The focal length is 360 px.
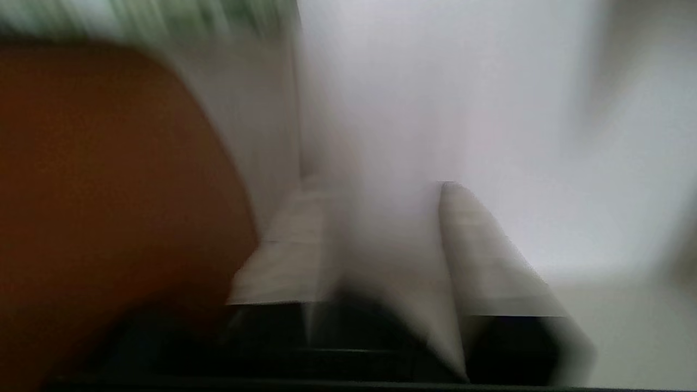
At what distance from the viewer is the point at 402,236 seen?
1.622ft

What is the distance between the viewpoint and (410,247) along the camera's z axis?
50.5 cm
